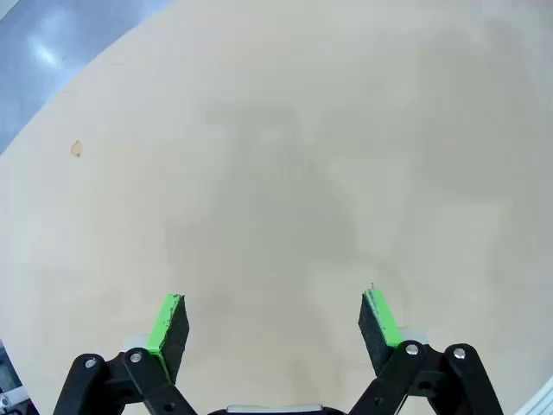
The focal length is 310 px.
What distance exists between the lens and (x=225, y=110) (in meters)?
0.274

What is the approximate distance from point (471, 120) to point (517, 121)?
0.062 meters

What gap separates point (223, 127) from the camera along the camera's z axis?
0.272 meters

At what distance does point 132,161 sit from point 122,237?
0.240 feet

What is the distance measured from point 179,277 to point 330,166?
0.161 m

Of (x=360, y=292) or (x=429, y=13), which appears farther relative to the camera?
(x=429, y=13)

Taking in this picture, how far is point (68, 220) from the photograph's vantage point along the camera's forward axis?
279mm

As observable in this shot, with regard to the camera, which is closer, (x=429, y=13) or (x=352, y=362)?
(x=352, y=362)

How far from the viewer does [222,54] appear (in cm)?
28.3

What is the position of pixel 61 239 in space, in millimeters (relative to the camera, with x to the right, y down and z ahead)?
(-227, 29, 278)

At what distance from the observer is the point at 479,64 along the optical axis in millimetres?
255

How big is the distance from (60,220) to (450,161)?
0.392m

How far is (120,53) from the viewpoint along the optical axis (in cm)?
29.9

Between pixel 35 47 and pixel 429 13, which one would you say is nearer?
pixel 429 13

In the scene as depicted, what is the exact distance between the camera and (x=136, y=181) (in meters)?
0.275

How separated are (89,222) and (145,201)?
70 millimetres

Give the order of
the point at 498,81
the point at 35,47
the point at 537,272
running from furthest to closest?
the point at 35,47 > the point at 498,81 > the point at 537,272

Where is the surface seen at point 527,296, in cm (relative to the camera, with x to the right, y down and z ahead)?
(24.2, 8.1, 22.4)

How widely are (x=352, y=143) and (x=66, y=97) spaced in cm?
33.0

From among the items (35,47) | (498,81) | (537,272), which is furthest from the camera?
(35,47)

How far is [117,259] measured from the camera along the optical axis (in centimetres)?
26.8

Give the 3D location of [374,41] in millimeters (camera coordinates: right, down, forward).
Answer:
(98, -170, 269)

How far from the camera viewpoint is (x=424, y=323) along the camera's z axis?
0.234 metres
